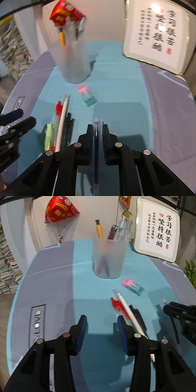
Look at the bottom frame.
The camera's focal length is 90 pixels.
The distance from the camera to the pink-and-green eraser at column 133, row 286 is 187 mm.
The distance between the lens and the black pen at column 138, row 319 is 150 mm.
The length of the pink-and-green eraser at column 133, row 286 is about 48 mm.
